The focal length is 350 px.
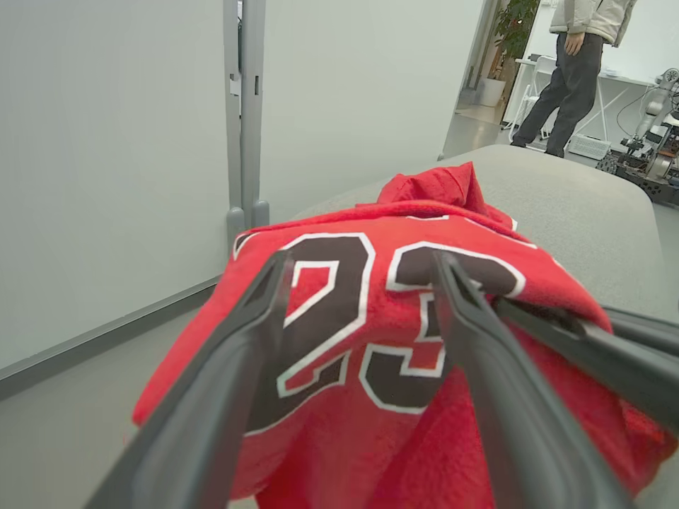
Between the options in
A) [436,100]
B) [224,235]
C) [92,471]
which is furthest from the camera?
[436,100]

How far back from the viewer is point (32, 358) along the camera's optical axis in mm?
590

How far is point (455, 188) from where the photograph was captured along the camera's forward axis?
420 millimetres

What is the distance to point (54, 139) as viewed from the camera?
0.483m

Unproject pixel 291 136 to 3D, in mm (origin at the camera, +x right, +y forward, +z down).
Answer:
(-105, 778, -261)

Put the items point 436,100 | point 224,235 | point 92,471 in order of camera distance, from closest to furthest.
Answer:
point 92,471
point 224,235
point 436,100

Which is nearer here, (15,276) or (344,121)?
(15,276)

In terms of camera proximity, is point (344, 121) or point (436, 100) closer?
point (344, 121)

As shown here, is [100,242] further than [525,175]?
No

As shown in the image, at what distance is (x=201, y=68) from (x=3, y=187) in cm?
33.6

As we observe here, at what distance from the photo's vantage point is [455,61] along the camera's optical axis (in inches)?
44.11

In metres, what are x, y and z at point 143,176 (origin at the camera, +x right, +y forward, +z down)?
(-0.329, 0.596, -0.132)

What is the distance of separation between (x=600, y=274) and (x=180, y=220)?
0.712m

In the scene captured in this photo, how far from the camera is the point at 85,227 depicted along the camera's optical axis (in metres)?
0.567

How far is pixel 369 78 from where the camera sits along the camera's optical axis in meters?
0.872

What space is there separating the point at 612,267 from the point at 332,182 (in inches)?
25.76

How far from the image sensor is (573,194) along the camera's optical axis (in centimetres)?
77.2

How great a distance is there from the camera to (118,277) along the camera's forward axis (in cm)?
64.7

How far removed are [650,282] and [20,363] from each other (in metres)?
1.017

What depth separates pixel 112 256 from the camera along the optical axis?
0.622 metres

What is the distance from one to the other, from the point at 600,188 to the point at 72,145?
1.116 metres

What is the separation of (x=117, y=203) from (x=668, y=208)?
2.953m

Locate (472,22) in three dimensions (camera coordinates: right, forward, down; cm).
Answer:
(42.2, 109.0, -73.3)
